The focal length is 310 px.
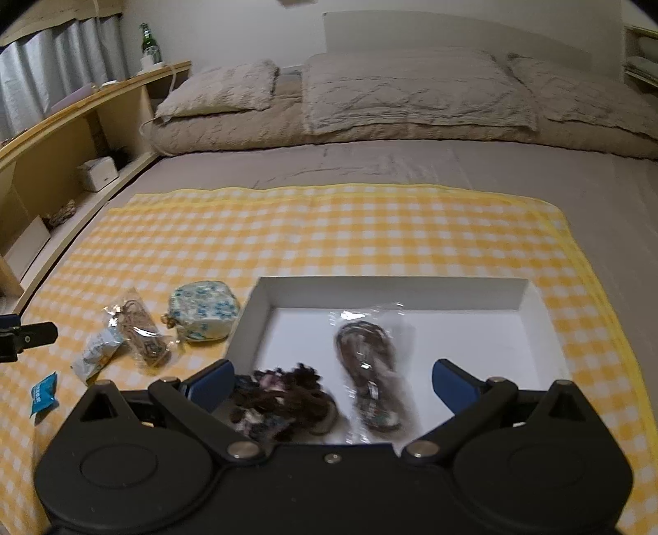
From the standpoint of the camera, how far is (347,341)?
1.001ft

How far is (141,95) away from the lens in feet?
2.330

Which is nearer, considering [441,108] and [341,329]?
[341,329]

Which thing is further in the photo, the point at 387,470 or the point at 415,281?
the point at 415,281

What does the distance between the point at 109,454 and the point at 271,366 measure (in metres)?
0.280

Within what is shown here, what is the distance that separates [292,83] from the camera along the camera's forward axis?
0.843 meters

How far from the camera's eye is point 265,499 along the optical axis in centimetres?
4.2

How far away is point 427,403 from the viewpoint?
0.886 feet

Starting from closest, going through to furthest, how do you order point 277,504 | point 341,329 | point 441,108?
point 277,504 < point 341,329 < point 441,108

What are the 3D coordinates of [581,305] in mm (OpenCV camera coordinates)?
(341, 27, 326)

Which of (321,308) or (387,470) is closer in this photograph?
(387,470)

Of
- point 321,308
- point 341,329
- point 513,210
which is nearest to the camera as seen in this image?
point 341,329

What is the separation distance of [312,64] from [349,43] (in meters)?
0.210

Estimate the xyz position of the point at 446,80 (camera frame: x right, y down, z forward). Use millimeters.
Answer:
(332, -619, 731)

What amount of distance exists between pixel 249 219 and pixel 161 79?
842 mm

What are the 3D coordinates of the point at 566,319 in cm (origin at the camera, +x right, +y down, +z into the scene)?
(30.0, 4.4, 31.5)

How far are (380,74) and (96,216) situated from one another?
896 mm

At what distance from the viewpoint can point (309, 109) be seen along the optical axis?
2.514 feet

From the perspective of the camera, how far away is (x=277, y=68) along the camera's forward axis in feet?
2.973

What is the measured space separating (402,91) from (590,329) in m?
0.770

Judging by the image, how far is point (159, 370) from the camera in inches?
12.58

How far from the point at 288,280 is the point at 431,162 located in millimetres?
494

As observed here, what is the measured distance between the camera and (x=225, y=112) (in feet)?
2.656
